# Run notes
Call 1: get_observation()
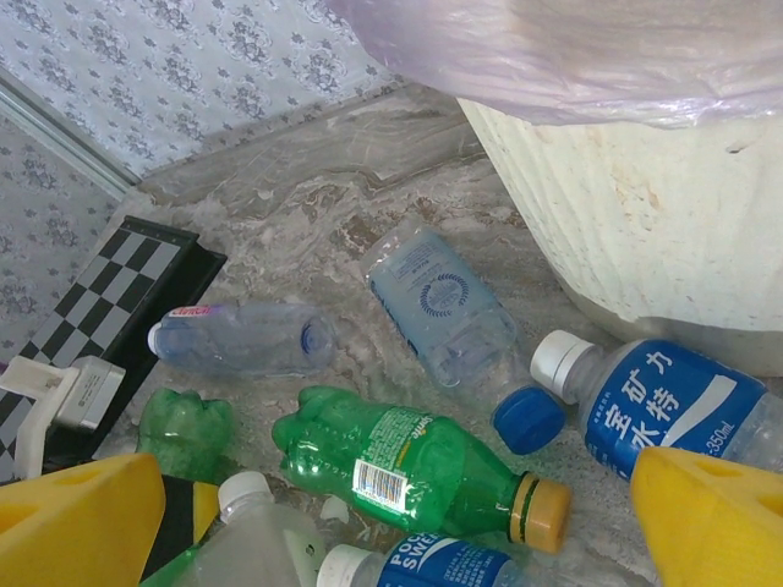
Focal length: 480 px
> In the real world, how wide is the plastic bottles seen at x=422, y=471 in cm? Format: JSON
{"result_cm": 5.5}
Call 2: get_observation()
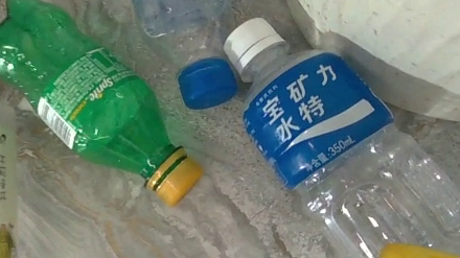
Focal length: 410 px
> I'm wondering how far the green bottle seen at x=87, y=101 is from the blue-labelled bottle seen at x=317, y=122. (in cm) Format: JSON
{"result_cm": 11.9}
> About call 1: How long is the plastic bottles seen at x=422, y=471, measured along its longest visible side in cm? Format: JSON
{"result_cm": 16.0}
